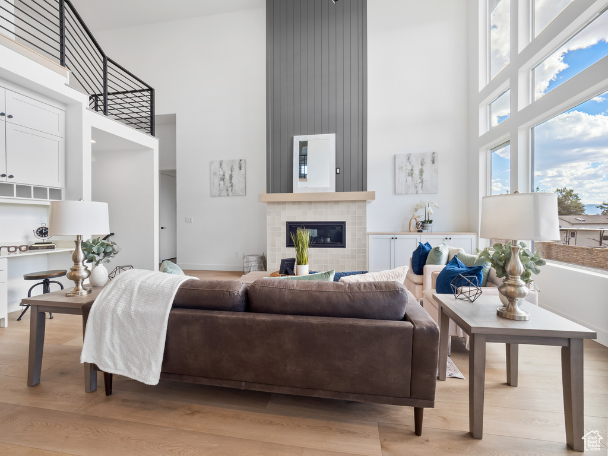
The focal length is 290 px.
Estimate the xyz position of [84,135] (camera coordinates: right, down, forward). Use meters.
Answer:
(-2.75, -1.16, 3.65)

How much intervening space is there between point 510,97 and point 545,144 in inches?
36.7

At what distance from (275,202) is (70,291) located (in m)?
3.54

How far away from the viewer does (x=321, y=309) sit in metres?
1.45

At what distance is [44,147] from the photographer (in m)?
3.39

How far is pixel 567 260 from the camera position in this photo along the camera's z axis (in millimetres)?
2975

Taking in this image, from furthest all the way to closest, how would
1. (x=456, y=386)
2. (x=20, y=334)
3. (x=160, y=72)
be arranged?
(x=160, y=72)
(x=20, y=334)
(x=456, y=386)

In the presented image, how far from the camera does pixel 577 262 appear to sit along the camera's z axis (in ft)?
9.30

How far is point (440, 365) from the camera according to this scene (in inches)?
75.8

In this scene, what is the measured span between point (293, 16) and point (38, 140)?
14.2 ft

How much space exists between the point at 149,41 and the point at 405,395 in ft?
25.3

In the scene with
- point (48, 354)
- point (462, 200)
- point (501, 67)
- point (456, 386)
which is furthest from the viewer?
point (462, 200)

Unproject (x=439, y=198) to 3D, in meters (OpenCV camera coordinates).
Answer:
(2.43, -0.54, 5.25)

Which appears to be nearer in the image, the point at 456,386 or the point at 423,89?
the point at 456,386

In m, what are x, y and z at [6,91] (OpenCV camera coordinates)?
(-3.09, -1.42, 3.04)

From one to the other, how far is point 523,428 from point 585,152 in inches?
102

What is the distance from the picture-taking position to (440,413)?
1570mm

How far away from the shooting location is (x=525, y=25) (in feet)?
11.5

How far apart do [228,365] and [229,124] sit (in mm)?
5336

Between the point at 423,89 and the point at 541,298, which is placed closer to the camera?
the point at 541,298

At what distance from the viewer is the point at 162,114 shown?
20.1 feet

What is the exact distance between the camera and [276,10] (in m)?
5.16

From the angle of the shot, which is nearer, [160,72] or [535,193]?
[535,193]
